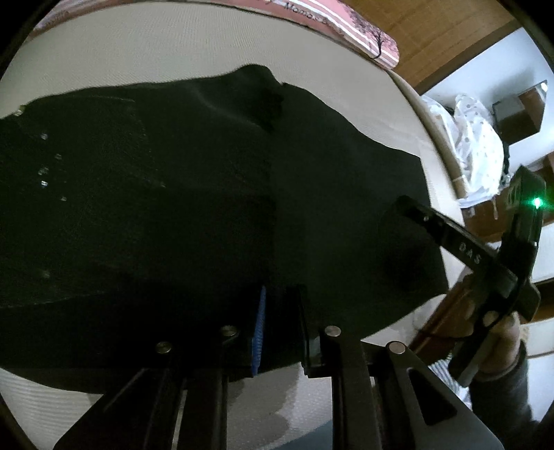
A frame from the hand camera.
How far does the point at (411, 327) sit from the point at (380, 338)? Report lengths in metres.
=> 0.067 m
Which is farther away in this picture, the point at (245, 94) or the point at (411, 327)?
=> The point at (411, 327)
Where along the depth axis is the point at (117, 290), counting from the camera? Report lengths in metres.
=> 0.083 m
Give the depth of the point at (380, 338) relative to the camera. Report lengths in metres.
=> 0.171 m
